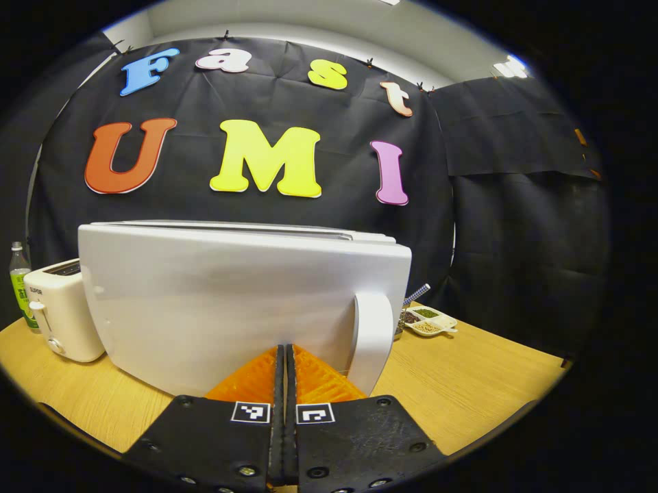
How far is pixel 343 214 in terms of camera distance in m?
0.686

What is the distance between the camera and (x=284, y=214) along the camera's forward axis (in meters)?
0.611

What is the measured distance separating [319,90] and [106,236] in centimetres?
89.0

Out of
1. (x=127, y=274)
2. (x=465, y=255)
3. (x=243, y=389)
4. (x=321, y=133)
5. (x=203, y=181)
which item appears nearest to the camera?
(x=243, y=389)

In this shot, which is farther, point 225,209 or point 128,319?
point 225,209

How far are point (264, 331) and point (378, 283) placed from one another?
83mm

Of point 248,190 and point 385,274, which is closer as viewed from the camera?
point 385,274

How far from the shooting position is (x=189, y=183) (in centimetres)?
47.9

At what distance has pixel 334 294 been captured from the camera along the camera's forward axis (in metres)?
0.134

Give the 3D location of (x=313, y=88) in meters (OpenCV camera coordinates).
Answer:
(-0.024, -0.694, 0.641)

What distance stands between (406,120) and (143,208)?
107.0 centimetres

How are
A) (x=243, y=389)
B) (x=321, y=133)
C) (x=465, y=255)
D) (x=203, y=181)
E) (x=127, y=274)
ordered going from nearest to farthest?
(x=243, y=389), (x=127, y=274), (x=203, y=181), (x=321, y=133), (x=465, y=255)

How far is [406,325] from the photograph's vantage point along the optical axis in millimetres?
468

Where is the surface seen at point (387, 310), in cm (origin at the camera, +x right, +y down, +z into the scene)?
(3.8, 4.5, 13.1)

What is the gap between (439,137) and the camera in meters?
0.868

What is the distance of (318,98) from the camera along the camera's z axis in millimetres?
651

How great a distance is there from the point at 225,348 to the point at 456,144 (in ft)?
3.913

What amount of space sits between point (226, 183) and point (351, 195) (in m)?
0.388

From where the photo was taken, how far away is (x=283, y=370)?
101 mm

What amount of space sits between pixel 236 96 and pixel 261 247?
2.408 feet

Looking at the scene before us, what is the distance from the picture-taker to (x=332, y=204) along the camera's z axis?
673 mm

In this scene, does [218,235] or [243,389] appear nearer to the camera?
[243,389]

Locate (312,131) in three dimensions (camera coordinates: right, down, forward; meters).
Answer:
(-0.040, -0.440, 0.643)
